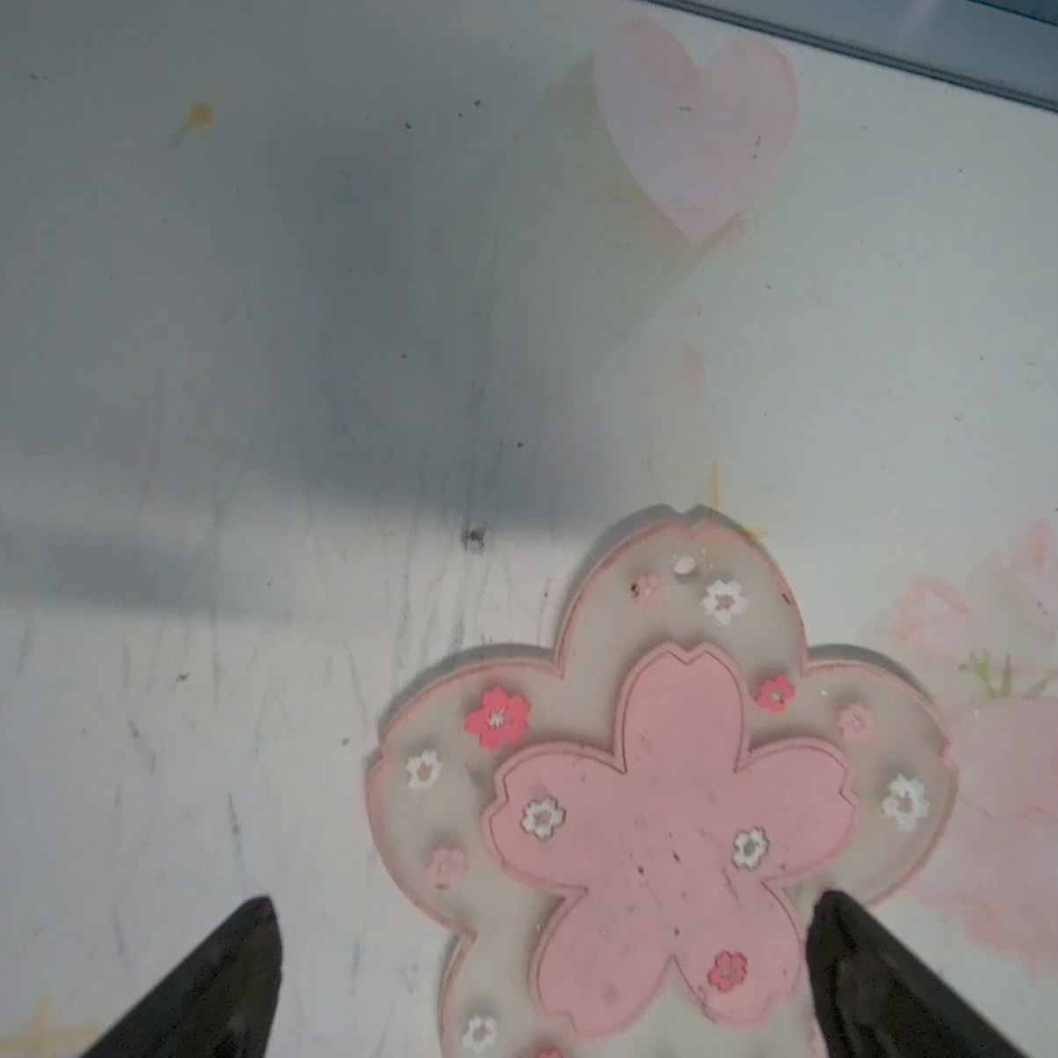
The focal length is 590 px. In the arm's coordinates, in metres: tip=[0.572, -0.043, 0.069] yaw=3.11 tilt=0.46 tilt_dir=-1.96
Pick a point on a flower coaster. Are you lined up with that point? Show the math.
Flower coaster: at (625, 802)
Where the gripper would land: (509, 763)
Error right in the image ≈ 0.030 m
Error up in the image ≈ -0.011 m
Image right, in the arm's axes = (cos(yaw), sin(yaw)) = (cos(3.11), sin(3.11)) = (-1.000, 0.032)
Image up, in the arm's axes = (-sin(yaw), cos(yaw)) = (-0.032, -1.000)
Move = error right × image right + error up × image up = 0.030 × (-1.000, 0.032) + (-0.011) × (-0.032, -1.000) = (-0.030, 0.012) m
New position = tip + move = (0.572, -0.043) + (-0.030, 0.012) = (0.542, -0.031) m
Distance to move = √((-0.030)² + 0.012²) = 0.032 m
Lined up (within 0.02 m)? 0.032 ≥ 0.02, so no
